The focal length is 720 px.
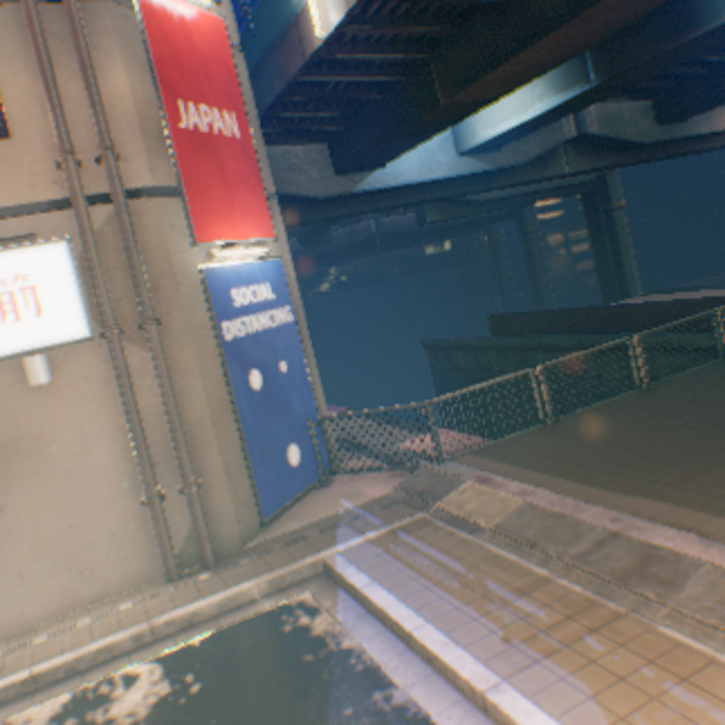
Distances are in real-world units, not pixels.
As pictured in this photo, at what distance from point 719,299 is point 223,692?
52.0 feet

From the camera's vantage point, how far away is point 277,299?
13787mm

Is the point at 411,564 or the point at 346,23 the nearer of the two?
the point at 411,564

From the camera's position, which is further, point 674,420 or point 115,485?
point 674,420

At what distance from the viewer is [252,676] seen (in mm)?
8182

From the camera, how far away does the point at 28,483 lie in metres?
10.7

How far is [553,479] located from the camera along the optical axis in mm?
10678

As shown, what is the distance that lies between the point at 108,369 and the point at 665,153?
32.3 meters

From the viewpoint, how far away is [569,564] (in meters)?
8.15

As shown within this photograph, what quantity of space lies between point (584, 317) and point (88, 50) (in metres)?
17.7

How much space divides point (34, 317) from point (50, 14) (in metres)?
4.46

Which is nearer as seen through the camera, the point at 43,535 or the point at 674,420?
the point at 43,535

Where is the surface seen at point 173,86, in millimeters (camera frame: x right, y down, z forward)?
(-3078, -4610, 11858)

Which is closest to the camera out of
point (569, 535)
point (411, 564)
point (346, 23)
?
point (569, 535)

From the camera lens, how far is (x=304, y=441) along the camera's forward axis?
13.9 metres

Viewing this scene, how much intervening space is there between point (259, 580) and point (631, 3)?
489 inches

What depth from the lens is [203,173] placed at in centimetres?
1223

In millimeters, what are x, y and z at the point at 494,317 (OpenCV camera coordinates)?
(5473, -1907, 28772)

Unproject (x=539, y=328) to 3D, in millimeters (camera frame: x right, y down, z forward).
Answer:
(6648, -1319, 26125)

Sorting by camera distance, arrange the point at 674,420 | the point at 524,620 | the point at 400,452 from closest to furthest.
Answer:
the point at 524,620
the point at 674,420
the point at 400,452

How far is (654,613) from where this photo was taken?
6.81 meters

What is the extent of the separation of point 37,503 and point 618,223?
48.6 m

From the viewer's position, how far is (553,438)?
12.8 metres
